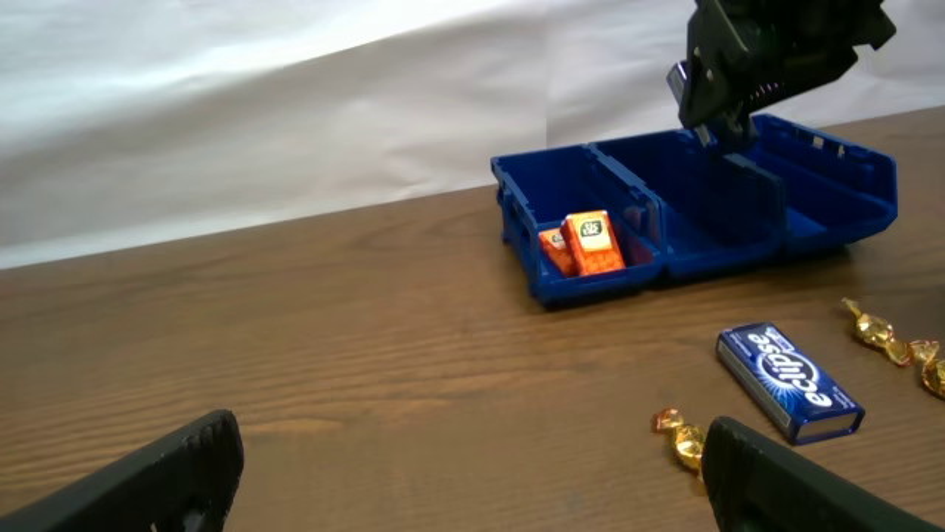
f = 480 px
The blue tray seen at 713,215 lies ahead of the gripper tips, along the gripper axis, by 362 mm.
To bring the tool in line with the blue tray, nudge it right.
Measured left/right from the fingertips, the orange box seen at 585,228 sits 82 mm to the right.
The side-to-side move that centers the gripper on the gold candy seen at 687,436 is 118 mm to the right.
